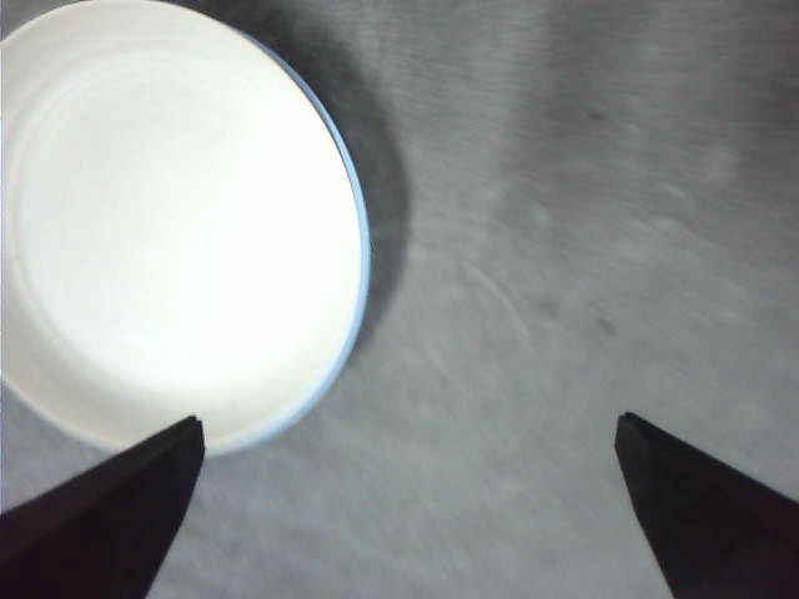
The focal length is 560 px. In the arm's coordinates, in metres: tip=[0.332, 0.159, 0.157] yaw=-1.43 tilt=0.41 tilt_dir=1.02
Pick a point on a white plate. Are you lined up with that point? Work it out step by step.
White plate: at (176, 225)
Going straight down, the gripper lands at: (504, 335)
Error right in the image ~ -0.151 m
Error up in the image ~ 0.046 m
Image right, in the arm's axes = (cos(yaw), sin(yaw)) = (cos(-1.43), sin(-1.43)) = (0.140, -0.990)
Image up, in the arm's axes = (-sin(yaw), cos(yaw)) = (0.990, 0.140)
Move = error right * image right + error up * image up = -0.151 * (0.140, -0.990) + 0.046 * (0.990, 0.140) = (0.024, 0.156) m
Target = tip + move = (0.332, 0.159) + (0.024, 0.156) = (0.356, 0.315) m
Length of the move = sqrt(0.024**2 + 0.156**2) = 0.158 m
Lined up (within 0.02 m)? 0.158 >= 0.02, so no
